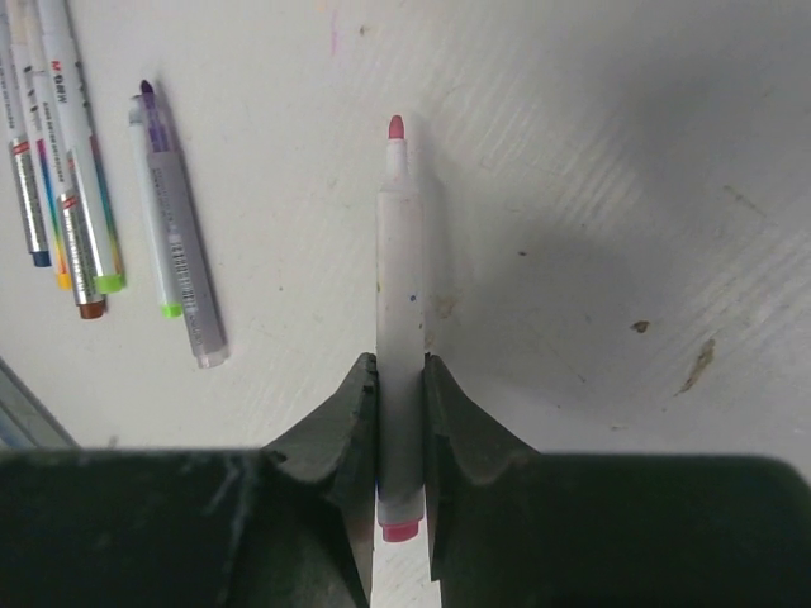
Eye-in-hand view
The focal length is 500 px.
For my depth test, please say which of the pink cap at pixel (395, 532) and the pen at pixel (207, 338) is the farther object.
pen

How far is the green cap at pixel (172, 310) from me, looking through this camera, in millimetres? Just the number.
192

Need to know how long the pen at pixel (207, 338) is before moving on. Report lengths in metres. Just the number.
0.105

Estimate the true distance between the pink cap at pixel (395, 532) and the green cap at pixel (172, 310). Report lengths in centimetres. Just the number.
12.5

